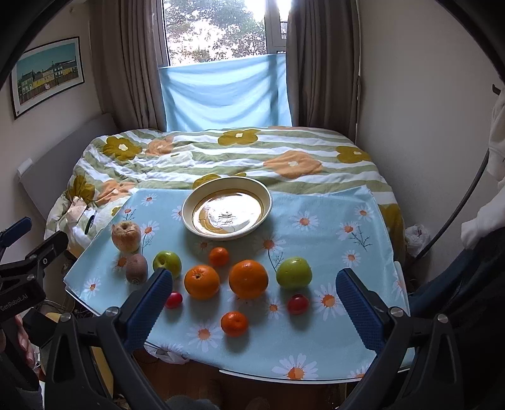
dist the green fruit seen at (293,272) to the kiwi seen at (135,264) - 27.9 cm.
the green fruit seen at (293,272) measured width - 5.3 cm.
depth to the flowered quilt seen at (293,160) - 93.5 cm.
